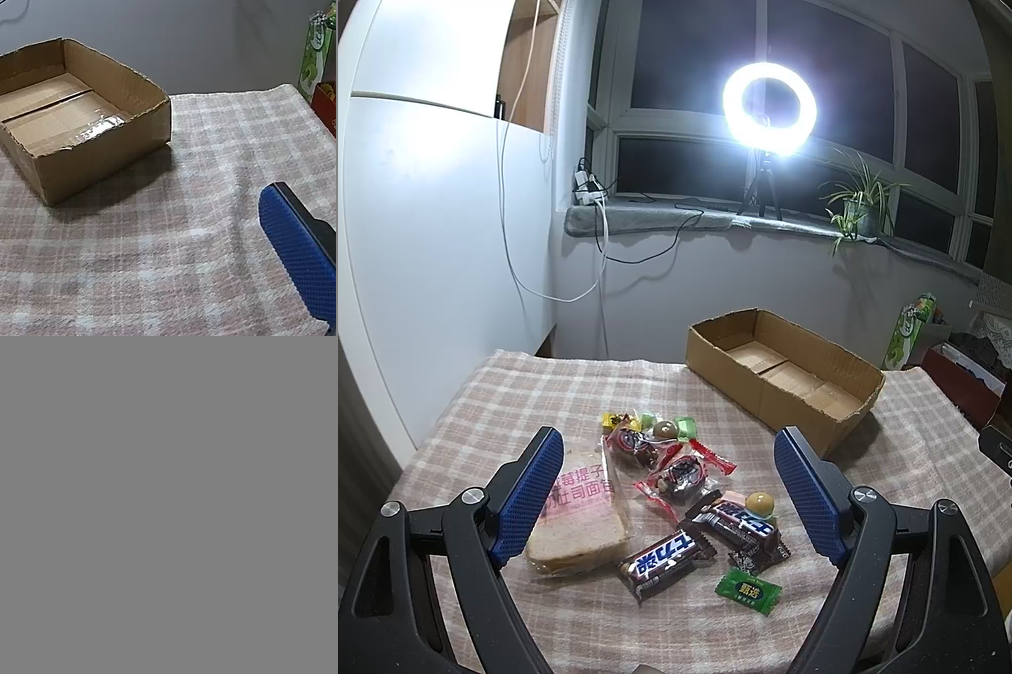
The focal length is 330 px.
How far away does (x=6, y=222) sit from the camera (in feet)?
0.94

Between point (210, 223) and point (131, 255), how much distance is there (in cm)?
7.7

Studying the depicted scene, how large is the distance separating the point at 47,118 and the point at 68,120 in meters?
0.03

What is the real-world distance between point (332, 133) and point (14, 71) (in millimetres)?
760

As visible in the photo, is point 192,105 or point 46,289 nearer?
point 46,289

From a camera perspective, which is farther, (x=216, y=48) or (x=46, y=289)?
(x=216, y=48)

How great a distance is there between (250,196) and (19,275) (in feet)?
0.73

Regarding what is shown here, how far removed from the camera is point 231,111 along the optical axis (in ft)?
1.45

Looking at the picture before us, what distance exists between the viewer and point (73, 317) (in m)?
0.22

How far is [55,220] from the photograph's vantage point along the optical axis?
0.969 ft

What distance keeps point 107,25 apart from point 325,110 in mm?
625

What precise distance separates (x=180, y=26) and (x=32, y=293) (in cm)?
73.5

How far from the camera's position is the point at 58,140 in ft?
1.25

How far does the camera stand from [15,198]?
0.31 meters

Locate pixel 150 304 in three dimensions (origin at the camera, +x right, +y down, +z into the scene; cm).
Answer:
(-1.0, 10.5, 23.8)

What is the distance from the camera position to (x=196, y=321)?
0.746ft

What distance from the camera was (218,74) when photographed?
89.8cm

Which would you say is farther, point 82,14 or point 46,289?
point 82,14

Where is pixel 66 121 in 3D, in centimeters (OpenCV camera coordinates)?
(-13.0, -5.7, 40.7)

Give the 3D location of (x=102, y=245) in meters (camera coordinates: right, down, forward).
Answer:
(-0.054, 0.068, 0.278)

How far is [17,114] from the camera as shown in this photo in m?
0.41

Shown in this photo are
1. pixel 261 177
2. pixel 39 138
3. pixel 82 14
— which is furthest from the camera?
pixel 82 14

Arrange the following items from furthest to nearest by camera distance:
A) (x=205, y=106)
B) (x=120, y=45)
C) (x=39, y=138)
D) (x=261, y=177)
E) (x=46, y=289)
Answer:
(x=120, y=45), (x=205, y=106), (x=39, y=138), (x=261, y=177), (x=46, y=289)
